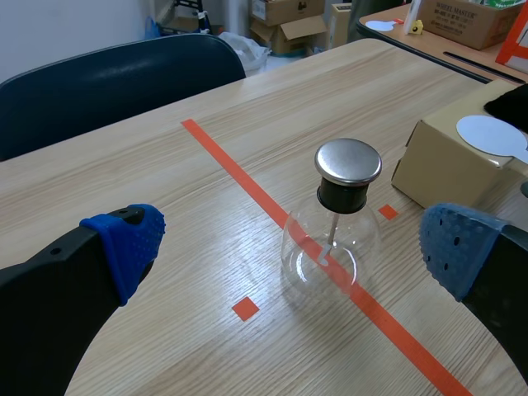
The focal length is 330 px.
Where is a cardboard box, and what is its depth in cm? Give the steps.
Pixel: (285, 14)
Endpoints: (252, 13), (322, 13)
Size in pixels = 322 - 252 = 70 px
Physical size: about 46.8 cm
Distance = focal length * physical size / size in pixels = 330 * 46.8 / 70 = 220.6 cm
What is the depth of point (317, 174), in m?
0.451
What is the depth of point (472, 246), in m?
0.085
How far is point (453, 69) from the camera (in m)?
0.665
